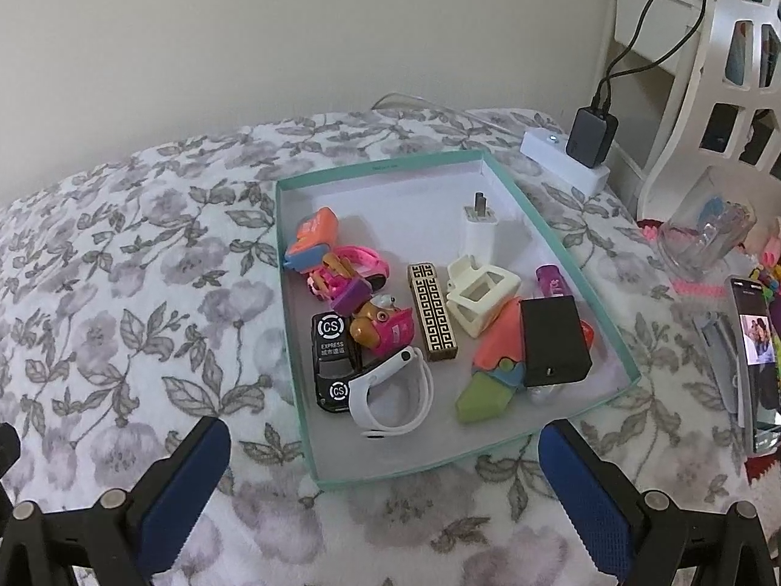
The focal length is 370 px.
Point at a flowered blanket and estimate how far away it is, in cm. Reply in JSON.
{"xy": [107, 311], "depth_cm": 30.6}
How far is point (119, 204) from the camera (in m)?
0.421
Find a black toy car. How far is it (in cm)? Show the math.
Pixel: (336, 352)
Edges: (334, 313), (339, 411)
Span in the image = sqrt((339 - 334)**2 + (411 - 313)**2) = 98 px
True span ~ 6.7 cm
Distance from the camera = focal length * true span / span in the image = 370 * 6.7 / 98 = 25.3 cm
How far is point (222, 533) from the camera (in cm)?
19.6
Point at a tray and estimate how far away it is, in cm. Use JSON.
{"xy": [399, 207], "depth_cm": 36.8}
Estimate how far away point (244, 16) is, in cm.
39.6
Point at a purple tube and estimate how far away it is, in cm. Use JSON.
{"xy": [551, 281], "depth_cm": 28.6}
